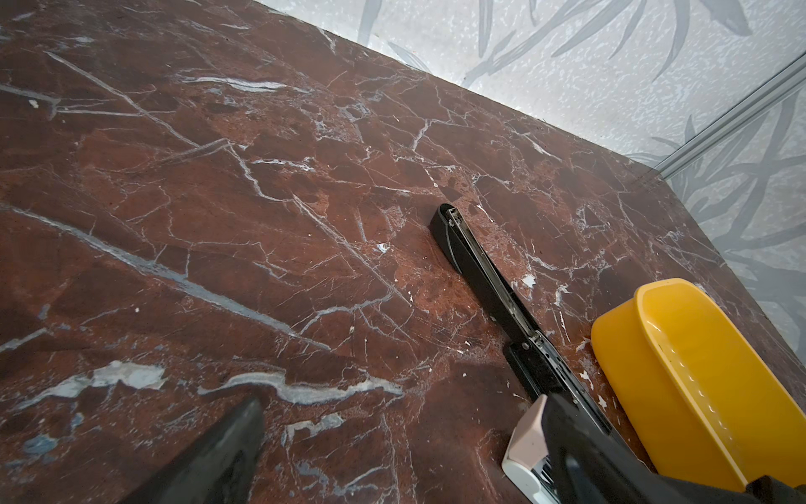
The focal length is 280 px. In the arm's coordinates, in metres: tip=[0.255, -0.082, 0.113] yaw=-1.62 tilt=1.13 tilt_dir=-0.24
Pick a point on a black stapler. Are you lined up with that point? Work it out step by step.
Black stapler: at (479, 270)
Where the gripper would land if it went straight down: (333, 440)
Gap right in the picture ≈ 0.113 m
Gap up in the picture ≈ 0.125 m
Picture right, in the arm's axes = (cos(yaw), sin(yaw)) = (cos(-1.62), sin(-1.62)) = (-0.049, -0.999)
Picture up, in the arm's axes = (-sin(yaw), cos(yaw)) = (0.999, -0.049)
Move = gap right · picture right + gap up · picture up = 0.113 · (-0.049, -0.999) + 0.125 · (0.999, -0.049) = (0.119, -0.119) m
Goal = tip + move = (0.255, -0.082) + (0.119, -0.119) = (0.374, -0.201) m
Distance to move = √(0.119² + (-0.119)²) = 0.168 m
Lined up (within 0.02 m)? 0.168 ≥ 0.02, so no
